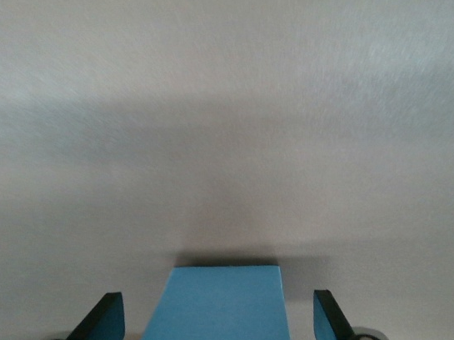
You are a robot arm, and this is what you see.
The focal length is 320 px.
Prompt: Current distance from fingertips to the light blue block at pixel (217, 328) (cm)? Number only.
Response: 3.8

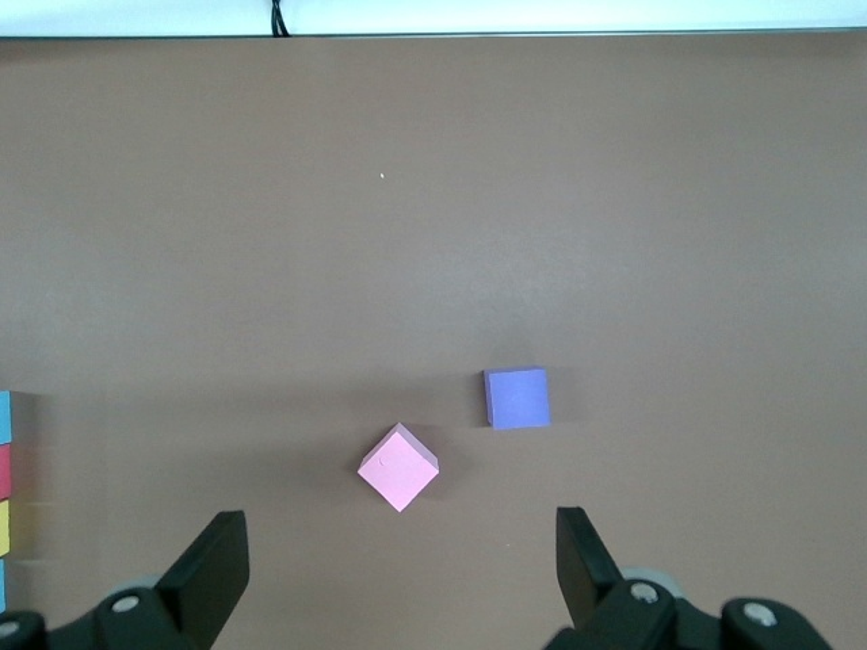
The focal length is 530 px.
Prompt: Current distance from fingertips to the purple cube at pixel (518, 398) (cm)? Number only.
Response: 39.3

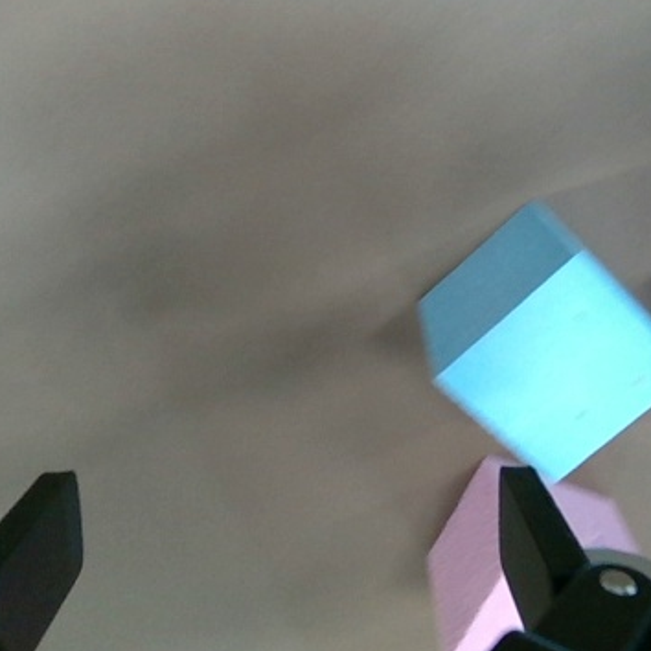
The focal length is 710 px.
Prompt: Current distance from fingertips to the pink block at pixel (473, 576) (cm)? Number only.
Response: 14.6

